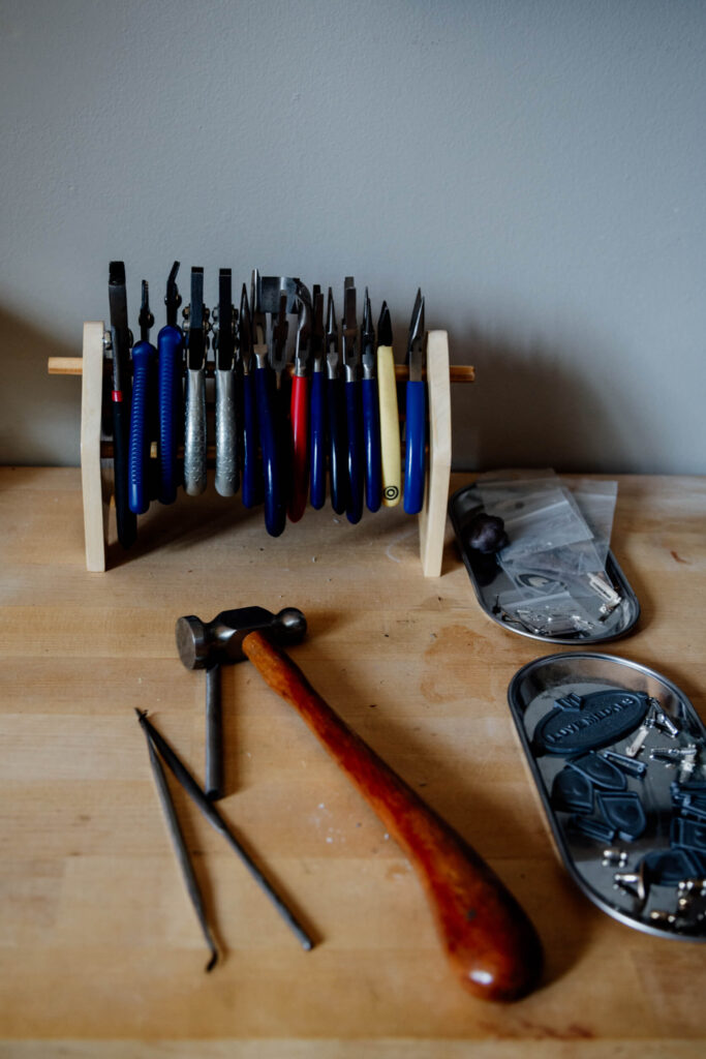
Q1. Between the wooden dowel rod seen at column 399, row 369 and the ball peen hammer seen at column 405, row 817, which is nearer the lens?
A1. Closer: the ball peen hammer

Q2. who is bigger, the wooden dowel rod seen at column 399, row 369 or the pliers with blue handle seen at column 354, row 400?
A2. I'd go with the wooden dowel rod.

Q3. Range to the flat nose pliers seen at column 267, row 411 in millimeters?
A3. Roughly 717 mm.

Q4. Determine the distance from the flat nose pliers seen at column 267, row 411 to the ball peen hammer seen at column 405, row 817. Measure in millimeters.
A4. About 251 mm apart.

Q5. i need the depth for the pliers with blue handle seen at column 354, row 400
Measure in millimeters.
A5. Looks like 733 mm.

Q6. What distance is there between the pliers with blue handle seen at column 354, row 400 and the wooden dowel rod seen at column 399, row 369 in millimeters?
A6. My estimate is 35 mm.

